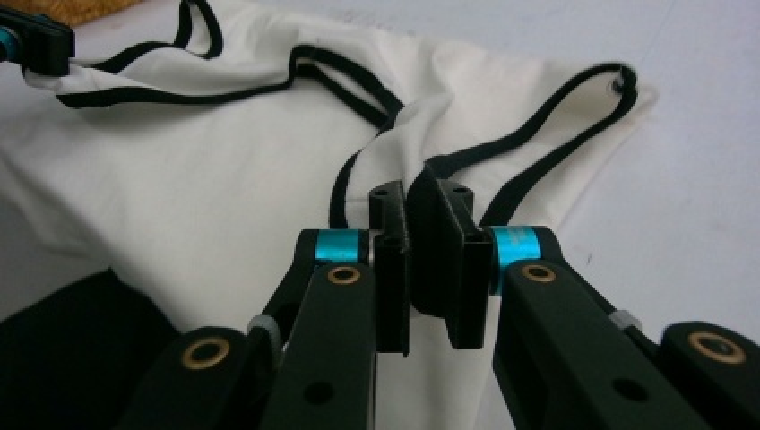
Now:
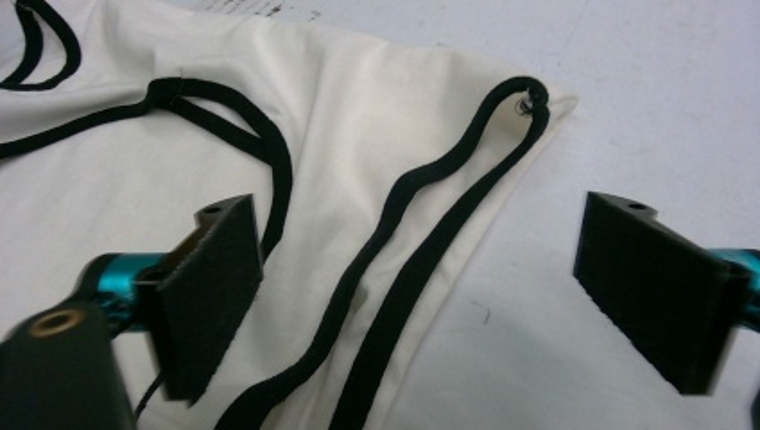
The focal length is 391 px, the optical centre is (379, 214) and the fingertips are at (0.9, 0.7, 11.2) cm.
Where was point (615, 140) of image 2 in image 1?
[693, 137]
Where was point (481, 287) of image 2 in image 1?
[581, 236]
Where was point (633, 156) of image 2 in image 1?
[711, 150]
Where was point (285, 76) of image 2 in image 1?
[398, 67]
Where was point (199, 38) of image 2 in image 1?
[332, 28]
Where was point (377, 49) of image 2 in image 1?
[475, 52]
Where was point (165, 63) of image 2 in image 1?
[306, 35]
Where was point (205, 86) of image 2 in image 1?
[334, 58]
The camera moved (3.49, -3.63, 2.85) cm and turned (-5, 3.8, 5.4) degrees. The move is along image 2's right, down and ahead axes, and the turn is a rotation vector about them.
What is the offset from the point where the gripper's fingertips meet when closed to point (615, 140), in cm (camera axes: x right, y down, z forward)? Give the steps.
Match in image 1: (693, 137)
Lens distortion: small
With the camera's turn undone = (693, 137) rotated by (5, -3.8, -5.4) degrees = (649, 78)
Disparity in y = 78 - 140 = -62 px
Pixels from centre = 78 - 214 = -136 px
Depth = (focal length * move down - pixels from centre * move ahead) / disparity = (391 * (-3.63) - (-136) * 2.85) / (-62) = (-1419.33 - (-387.6)) / (-62) = -1031.73 / (-62) = 16.6 cm
Right of the camera = (x - centre x) * depth / focal length = (615 - 379) * 16.6 / 391 = 10.0 cm
Down from the camera = (y - centre y) * depth / focal length = (140 - 214) * 16.6 / 391 = -3.1 cm
Offset = (right, down, depth) - fingertips = (10.0, -3.1, 16.6) - (0.9, 0.7, 11.2) = (9.1, -3.8, 5.4) cm
Between the fingers? no
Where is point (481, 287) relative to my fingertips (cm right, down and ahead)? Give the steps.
Match in image 1: (581, 236)
Lens distortion: small
With the camera's turn undone = (581, 236) rotated by (5, -3.8, -5.4) degrees = (549, 184)
Disparity in y = 184 - 287 = -103 px
Pixels from centre = 184 - 214 = -30 px
Depth = (focal length * move down - pixels from centre * move ahead) / disparity = (391 * (-3.63) - (-30) * 2.85) / (-103) = (-1419.33 - (-85.5)) / (-103) = -1333.83 / (-103) = 12.9 cm
Right of the camera = (x - centre x) * depth / focal length = (481 - 379) * 12.9 / 391 = 3.4 cm
Down from the camera = (y - centre y) * depth / focal length = (287 - 214) * 12.9 / 391 = 2.4 cm
Offset = (right, down, depth) - fingertips = (3.4, 2.4, 12.9) - (0.9, 0.7, 11.2) = (2.5, 1.7, 1.7) cm
Between the fingers? no
